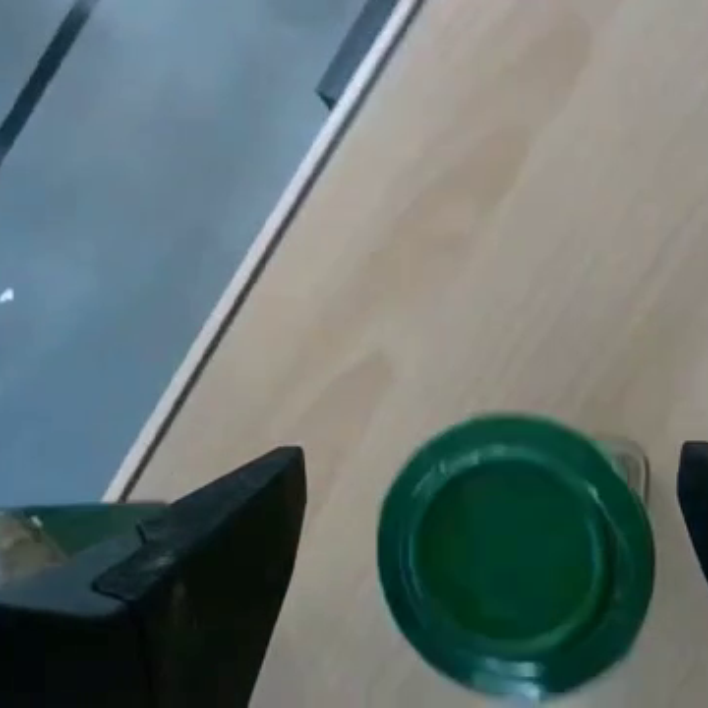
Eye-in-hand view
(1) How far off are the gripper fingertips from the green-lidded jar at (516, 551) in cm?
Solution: 1.6
